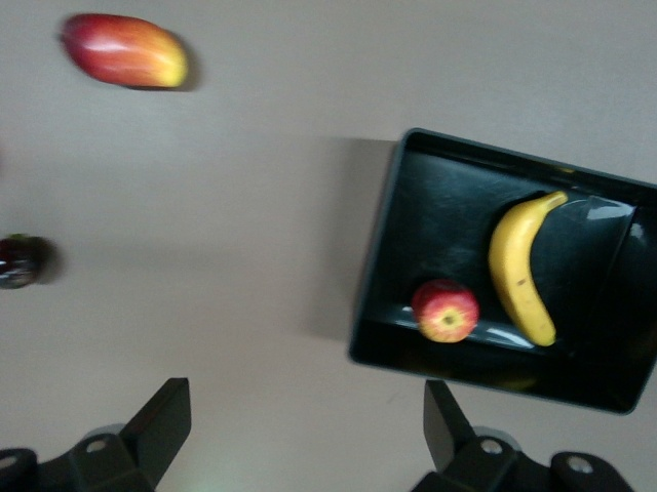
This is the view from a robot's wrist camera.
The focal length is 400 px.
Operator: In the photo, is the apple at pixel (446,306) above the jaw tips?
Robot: Yes
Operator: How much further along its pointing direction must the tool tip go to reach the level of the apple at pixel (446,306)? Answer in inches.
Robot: 10.7 in
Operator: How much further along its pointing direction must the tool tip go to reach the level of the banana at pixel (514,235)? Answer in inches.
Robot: 11.4 in
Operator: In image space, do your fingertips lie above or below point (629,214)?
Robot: Below
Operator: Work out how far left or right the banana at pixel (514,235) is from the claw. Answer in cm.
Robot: Right 21.7 cm
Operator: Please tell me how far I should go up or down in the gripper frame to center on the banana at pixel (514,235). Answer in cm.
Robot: Up 5.4 cm
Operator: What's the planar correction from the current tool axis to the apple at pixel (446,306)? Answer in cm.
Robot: Right 13.5 cm / down 2.4 cm
